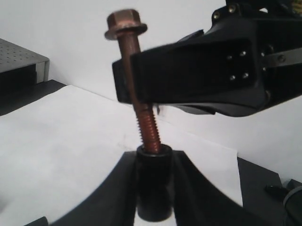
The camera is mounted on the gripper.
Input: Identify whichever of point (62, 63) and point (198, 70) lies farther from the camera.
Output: point (62, 63)
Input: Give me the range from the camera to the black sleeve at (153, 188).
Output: 4.1 inches
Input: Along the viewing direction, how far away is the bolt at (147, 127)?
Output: 4.3 inches
